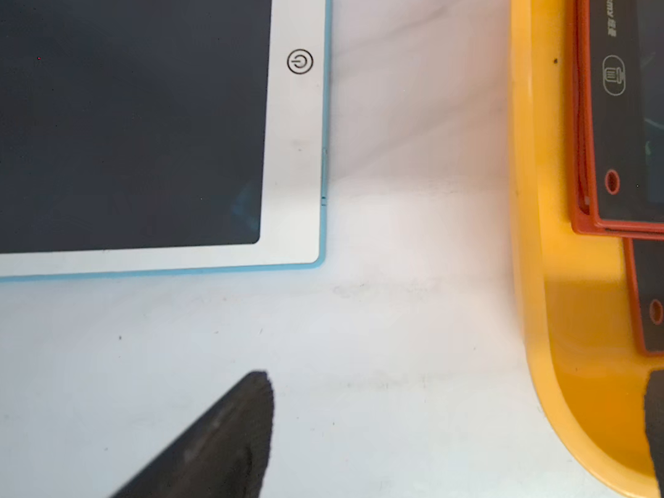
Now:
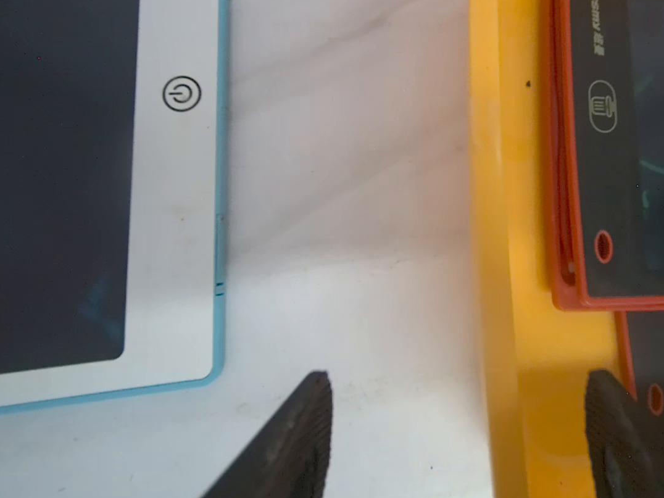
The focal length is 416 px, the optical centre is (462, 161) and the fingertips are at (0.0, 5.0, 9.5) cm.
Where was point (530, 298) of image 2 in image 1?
[554, 226]
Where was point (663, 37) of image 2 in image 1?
out of view
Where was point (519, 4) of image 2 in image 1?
out of view
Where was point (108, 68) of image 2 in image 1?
[251, 43]
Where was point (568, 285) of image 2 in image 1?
[584, 214]
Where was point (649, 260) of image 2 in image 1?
[650, 195]
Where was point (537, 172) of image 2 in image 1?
[562, 130]
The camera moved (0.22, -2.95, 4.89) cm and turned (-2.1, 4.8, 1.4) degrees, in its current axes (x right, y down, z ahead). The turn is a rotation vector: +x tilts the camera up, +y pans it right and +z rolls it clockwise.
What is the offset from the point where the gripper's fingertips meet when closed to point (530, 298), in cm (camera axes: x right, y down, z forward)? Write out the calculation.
In image 1: (554, 226)
Lens distortion: small
With the camera's turn undone = (554, 226) rotated by (2.1, -4.8, -1.4) degrees = (519, 208)
Disparity in y = 208 - 298 = -90 px
Pixels from centre = 208 - 161 = 47 px
Depth = (focal length × move down - pixels from centre × move ahead) / disparity = (416 × (-2.95) - 47 × 4.89) / (-90) = (-1227.2 - 229.83) / (-90) = -1457.03 / (-90) = 16.2 cm
Right of the camera ≈ 2.7 cm
Down from the camera ≈ 5.0 cm
From the fingertips = (right, down, depth) - fingertips = (2.7, 5.0, 16.2) - (0.0, 5.0, 9.5) = (2.7, 0.0, 6.7) cm
Would closing now pinch that exact spot? no
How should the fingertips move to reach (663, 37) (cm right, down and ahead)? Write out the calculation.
In image 1: out of view, so can't triangulate
Estimated depth ≈ 17.5 cm
Right of the camera ≈ 8.5 cm
Down from the camera ≈ -4.9 cm
From the fingertips = (right, down, depth) - fingertips = (8.5, -4.9, 17.5) - (0.0, 5.0, 9.5) = (8.5, -9.9, 8.0) cm
Would closing now pinch that exact spot? no
